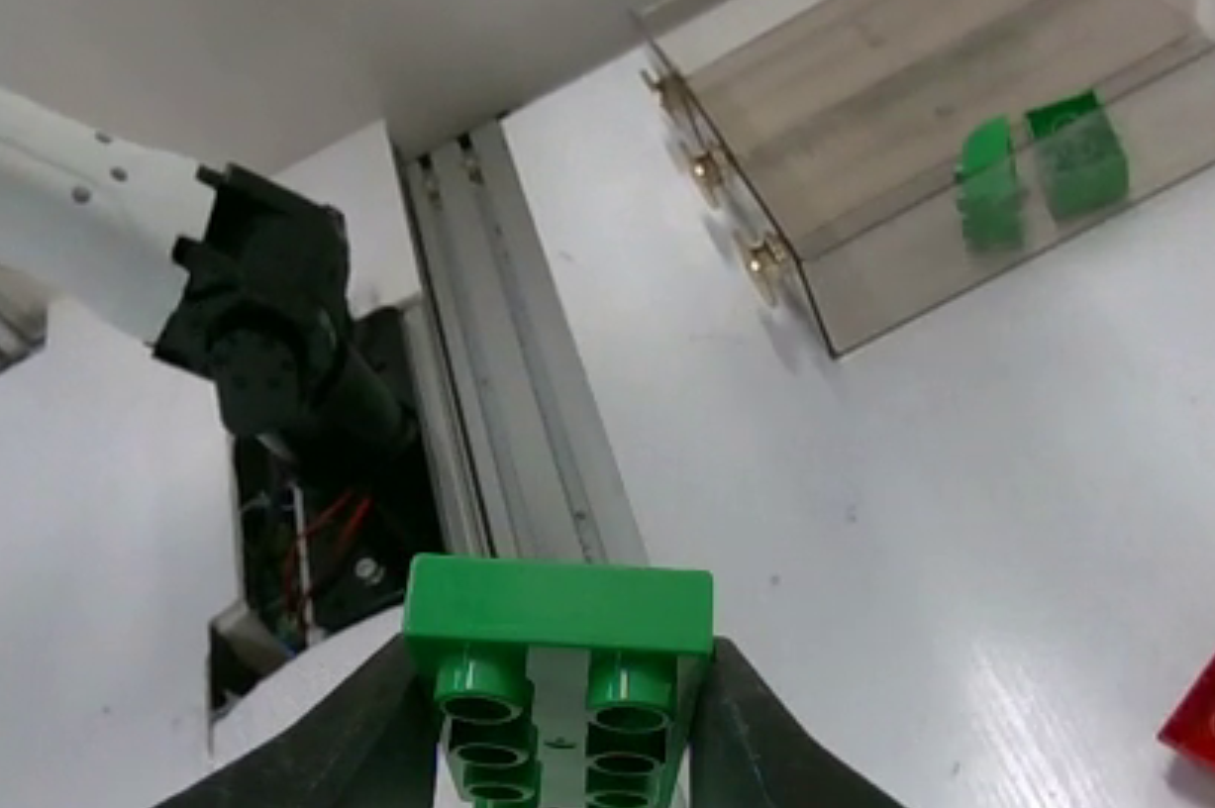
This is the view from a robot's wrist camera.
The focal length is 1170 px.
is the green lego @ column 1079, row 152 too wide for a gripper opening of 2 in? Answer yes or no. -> no
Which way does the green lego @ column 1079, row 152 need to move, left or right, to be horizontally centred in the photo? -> left
